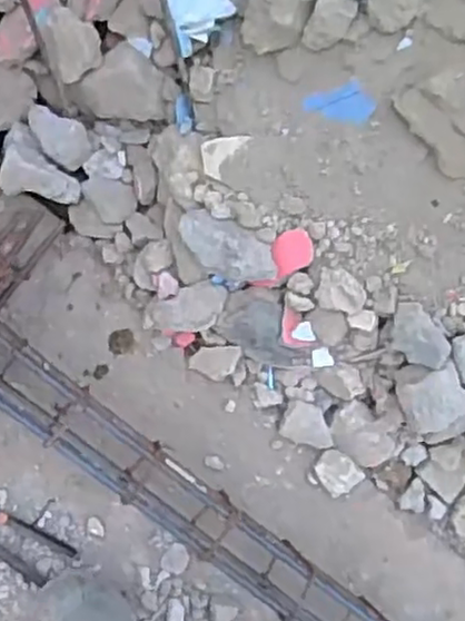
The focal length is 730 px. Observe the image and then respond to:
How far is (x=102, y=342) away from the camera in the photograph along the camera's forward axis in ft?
3.201

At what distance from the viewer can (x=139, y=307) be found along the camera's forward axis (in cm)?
98.2

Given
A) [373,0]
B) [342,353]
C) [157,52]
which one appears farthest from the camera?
[342,353]

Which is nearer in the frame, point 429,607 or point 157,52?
point 157,52

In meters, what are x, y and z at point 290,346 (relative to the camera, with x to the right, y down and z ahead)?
(0.077, 0.048, 0.971)

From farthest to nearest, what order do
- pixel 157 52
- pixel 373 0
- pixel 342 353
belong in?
pixel 342 353 > pixel 157 52 > pixel 373 0

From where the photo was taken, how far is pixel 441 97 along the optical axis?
2.600ft

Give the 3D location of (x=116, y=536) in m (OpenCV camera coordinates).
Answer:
(-0.154, 0.300, 0.970)

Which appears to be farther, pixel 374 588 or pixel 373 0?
pixel 374 588

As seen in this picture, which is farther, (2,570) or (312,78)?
(2,570)

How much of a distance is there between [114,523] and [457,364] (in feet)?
1.623

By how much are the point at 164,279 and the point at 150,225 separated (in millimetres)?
78

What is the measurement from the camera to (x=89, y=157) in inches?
39.36

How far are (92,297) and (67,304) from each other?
1.37 inches

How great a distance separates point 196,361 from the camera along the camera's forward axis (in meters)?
0.987

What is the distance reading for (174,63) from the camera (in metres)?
0.902

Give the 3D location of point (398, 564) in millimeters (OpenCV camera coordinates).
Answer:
(234, 359, 1043)

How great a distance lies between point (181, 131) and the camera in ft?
3.049

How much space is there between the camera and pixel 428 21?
77.5 cm

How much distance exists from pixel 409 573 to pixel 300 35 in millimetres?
739

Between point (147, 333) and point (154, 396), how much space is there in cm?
8.5

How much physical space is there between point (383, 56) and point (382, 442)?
0.500m

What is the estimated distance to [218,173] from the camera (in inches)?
35.74
